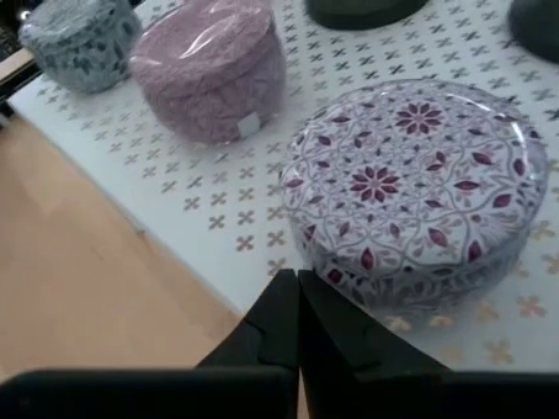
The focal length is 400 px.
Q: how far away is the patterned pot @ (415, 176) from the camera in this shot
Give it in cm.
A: About 9.4 cm.
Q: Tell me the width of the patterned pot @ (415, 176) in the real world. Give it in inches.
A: About 2.3 in.
